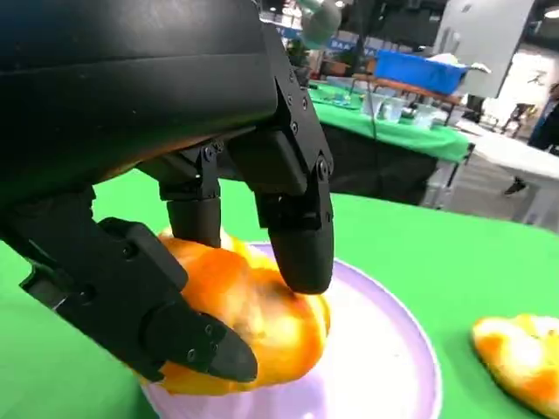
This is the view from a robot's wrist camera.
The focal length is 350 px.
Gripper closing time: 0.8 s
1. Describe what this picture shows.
A black robot hand grips a golden-orange, bread-like item over a pale purple plate on a green table, with another similar item off to the right.
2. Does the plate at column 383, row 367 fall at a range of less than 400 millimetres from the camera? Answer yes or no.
Yes.
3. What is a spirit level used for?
A spirit level is used to check whether a surface is perfectly horizontal or vertical.
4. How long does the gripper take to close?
The gripper takes 0.8 s to close.
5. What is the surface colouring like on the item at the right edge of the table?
Patchy yellow and orange-brown
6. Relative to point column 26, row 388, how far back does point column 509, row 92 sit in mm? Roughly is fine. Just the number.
3551
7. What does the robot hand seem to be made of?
It seems to be made of black plastic or metal parts held together with screws.
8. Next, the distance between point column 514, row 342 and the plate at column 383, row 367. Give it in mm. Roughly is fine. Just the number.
98
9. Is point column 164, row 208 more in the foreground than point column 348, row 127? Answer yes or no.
Yes.
